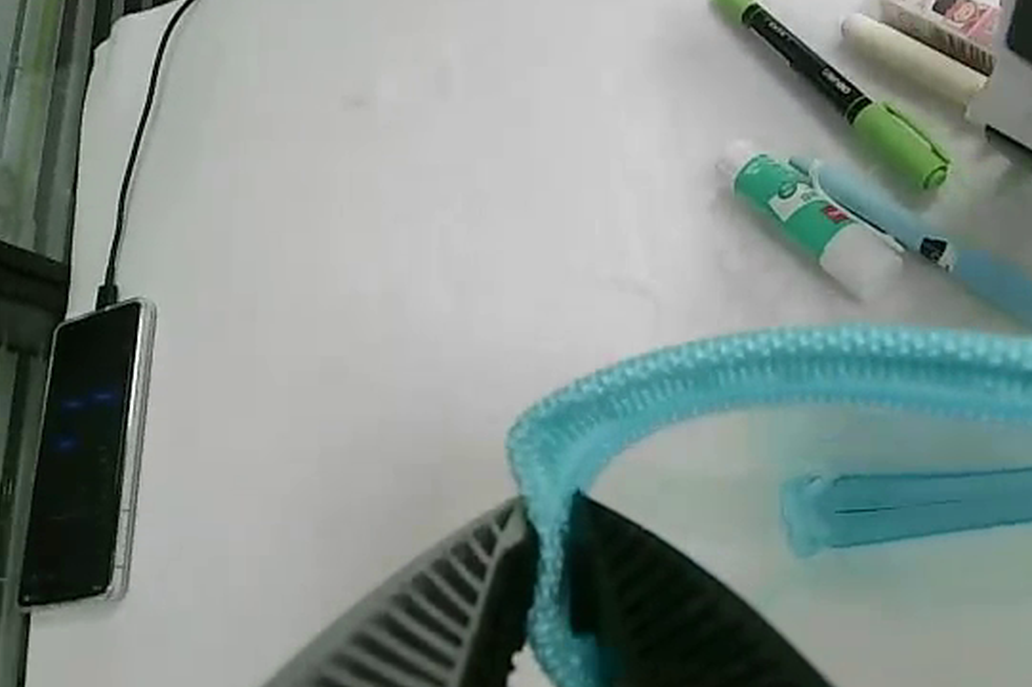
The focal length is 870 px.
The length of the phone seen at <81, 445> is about 12 cm.
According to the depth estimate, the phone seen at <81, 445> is 36 cm from the camera.
